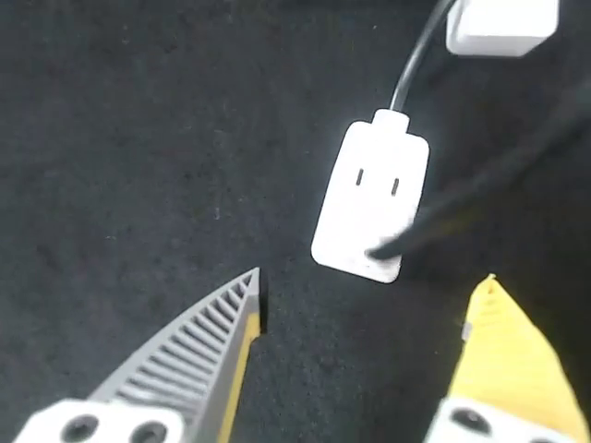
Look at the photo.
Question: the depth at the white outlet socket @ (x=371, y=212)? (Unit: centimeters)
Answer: Looks like 13.4 cm.

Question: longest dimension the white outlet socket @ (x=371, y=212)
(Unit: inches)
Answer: I'd say 2.2 in.

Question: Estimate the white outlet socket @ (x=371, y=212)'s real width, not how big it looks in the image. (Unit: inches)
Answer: Close to 1.2 in.

